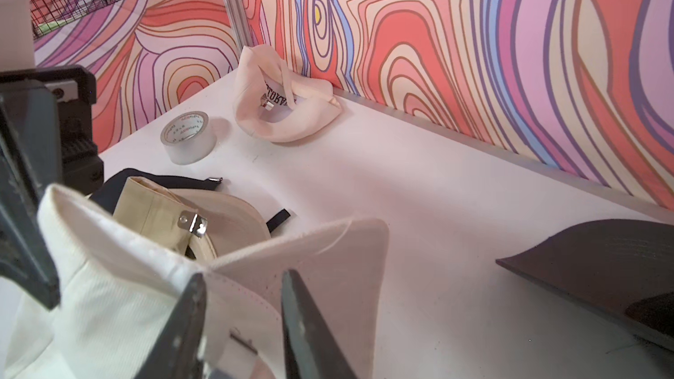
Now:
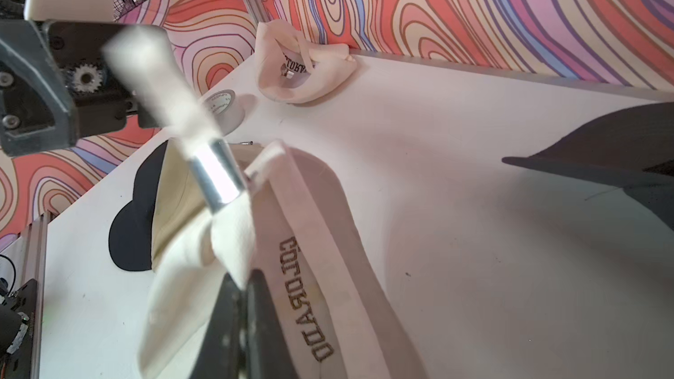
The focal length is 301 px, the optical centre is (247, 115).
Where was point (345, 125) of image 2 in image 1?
[324, 176]
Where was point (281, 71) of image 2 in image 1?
[261, 101]
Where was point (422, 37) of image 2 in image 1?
[409, 93]
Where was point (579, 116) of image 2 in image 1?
[564, 214]
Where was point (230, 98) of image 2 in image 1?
[202, 122]
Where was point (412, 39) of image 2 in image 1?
[398, 92]
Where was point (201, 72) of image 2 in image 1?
[172, 83]
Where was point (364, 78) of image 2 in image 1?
[347, 125]
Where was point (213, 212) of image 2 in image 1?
moved
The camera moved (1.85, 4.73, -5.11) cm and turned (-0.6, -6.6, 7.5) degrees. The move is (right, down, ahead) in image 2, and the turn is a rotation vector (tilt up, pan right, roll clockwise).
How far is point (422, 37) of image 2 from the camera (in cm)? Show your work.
In image 1: (409, 93)
Lens distortion: small
Without the rotation = (409, 93) rotated by (0.6, 6.6, -7.5) degrees = (452, 63)
Parallax in x = 452 - 422 = 30 px
Pixels from centre = 452 - 247 = 205 px
Depth = (focal length * move right - pixels from centre * move ahead) / parallax = (301 * 1.85 - 205 * (-5.11)) / 30 = (556.85 - (-1047.55)) / 30 = 1604.4 / 30 = 53.5 cm
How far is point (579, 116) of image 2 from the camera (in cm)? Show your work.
In image 1: (564, 214)
Lens distortion: small
Without the rotation = (564, 214) rotated by (0.6, 6.6, -7.5) degrees = (659, 174)
Parallax in x = 659 - 579 = 80 px
Pixels from centre = 659 - 247 = 412 px
Depth = (focal length * move right - pixels from centre * move ahead) / parallax = (301 * 1.85 - 412 * (-5.11)) / 80 = (556.85 - (-2105.32)) / 80 = 2662.17 / 80 = 33.3 cm
